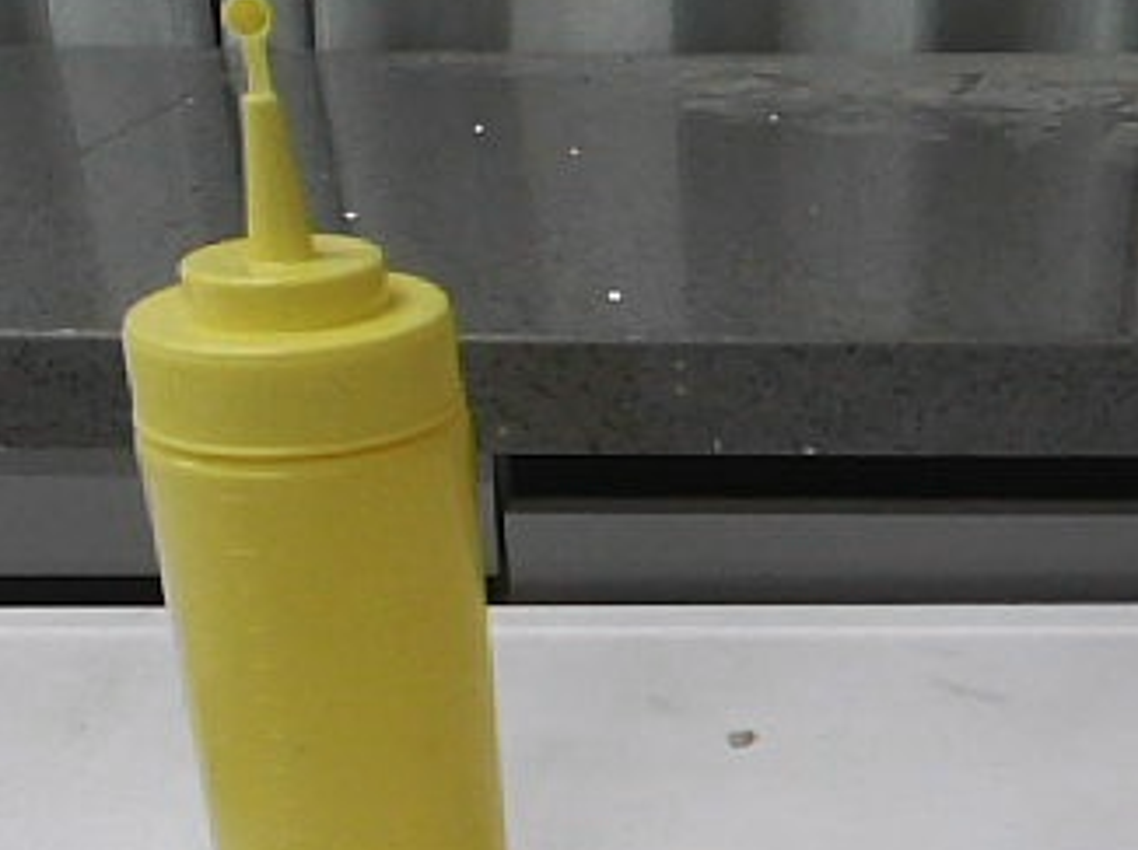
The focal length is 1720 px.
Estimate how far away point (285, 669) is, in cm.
32.8
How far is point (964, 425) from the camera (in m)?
0.56
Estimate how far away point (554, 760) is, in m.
0.50
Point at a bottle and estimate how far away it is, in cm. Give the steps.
Location: (302, 418)
Opposite edges: (159, 552), (474, 504)
Span in pixels = sqrt((474 - 159)^2 + (552 - 504)^2) = 319 px
True span ≈ 6.0 cm
Depth = focal length * true span / span in pixels = 1720 * 6.0 / 319 = 32.4 cm
